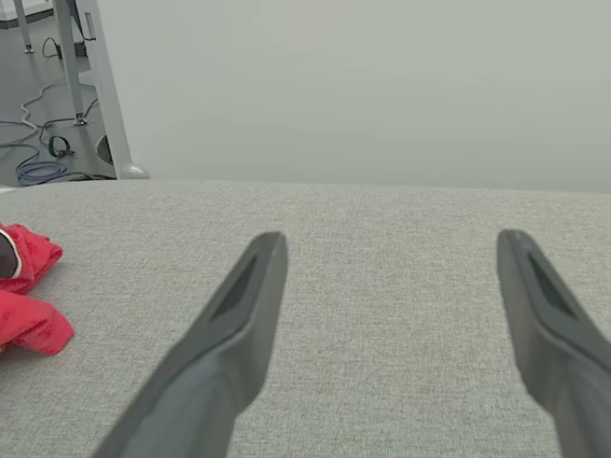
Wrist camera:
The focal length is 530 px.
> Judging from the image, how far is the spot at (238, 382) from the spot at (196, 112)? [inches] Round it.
It comes to 27 inches.
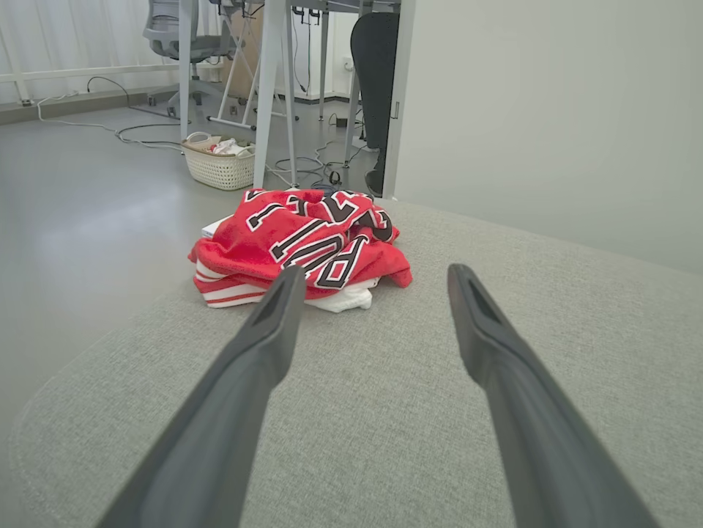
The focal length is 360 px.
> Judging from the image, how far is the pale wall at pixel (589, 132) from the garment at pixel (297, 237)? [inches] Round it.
It comes to 22 inches.
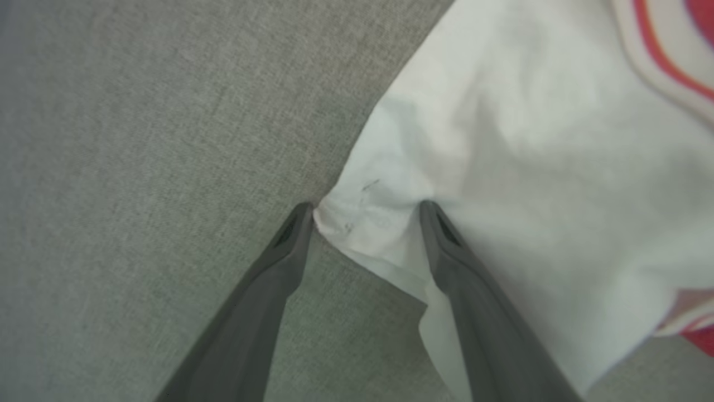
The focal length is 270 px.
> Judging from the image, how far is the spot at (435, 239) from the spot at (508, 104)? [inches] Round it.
It comes to 2 inches.
